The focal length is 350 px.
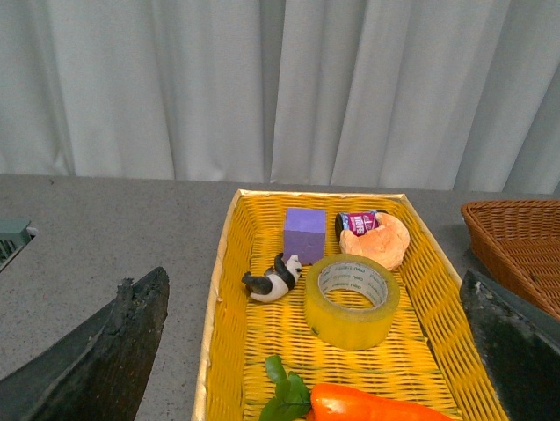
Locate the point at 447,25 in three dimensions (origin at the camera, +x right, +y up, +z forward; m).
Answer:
(0.273, 0.299, 0.570)

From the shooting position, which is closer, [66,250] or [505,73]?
[66,250]

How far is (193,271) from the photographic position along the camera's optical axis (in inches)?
19.48

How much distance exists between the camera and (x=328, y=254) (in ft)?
1.738

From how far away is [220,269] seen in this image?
0.403 m

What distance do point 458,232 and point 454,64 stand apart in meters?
0.289

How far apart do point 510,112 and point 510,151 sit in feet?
0.261

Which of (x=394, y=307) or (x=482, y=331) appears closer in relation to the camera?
(x=482, y=331)

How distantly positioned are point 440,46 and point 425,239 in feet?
1.103

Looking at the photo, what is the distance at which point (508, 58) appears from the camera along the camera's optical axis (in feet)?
2.045

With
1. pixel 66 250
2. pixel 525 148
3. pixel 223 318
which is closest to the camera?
pixel 223 318

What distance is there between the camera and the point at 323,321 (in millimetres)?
386

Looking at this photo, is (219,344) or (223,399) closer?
(223,399)

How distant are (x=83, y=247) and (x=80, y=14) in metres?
0.371

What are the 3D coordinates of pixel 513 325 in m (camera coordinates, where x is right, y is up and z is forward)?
(0.053, -0.026, 0.079)

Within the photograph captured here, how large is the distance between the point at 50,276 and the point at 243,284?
0.881 feet

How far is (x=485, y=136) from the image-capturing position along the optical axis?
0.699m

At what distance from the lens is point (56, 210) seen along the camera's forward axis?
607 mm

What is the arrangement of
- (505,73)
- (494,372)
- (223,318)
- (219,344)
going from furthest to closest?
1. (505,73)
2. (223,318)
3. (219,344)
4. (494,372)

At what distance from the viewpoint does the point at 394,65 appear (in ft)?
1.943

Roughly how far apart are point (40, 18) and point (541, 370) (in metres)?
0.760

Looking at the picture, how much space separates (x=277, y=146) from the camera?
663 millimetres

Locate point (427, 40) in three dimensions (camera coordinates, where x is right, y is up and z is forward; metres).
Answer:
(0.246, 0.282, 0.584)
